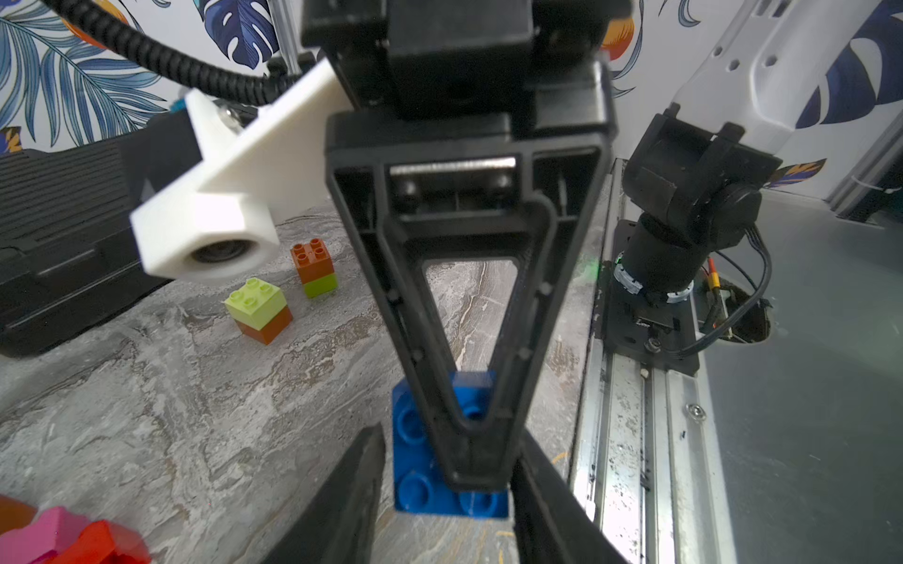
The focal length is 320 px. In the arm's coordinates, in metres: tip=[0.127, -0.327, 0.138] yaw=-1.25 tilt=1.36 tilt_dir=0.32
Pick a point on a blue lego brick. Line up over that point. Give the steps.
Blue lego brick: at (420, 468)
Going straight down, the gripper lands at: (441, 555)
Offset right in the image ≈ -0.007 m
Offset up in the image ≈ -0.008 m (measured in the arm's xy plane; from this camera angle, the point appears above the landing spot)
Image right, in the arm's axes = (cos(yaw), sin(yaw)) = (cos(-1.25), sin(-1.25)) = (0.315, -0.949)
Image up, in the arm's axes = (-sin(yaw), cos(yaw)) = (0.949, 0.315)
Move = offset right × image right + offset up × image up = -0.007 × (0.315, -0.949) + (-0.008) × (0.949, 0.315) = (-0.010, 0.004) m
Target = tip + move = (0.127, -0.327) + (-0.010, 0.004) = (0.117, -0.323) m
Distance to move = √((-0.010)² + 0.004²) = 0.011 m
Lined up to begin with (within 0.02 m)? 0.011 < 0.02, so yes
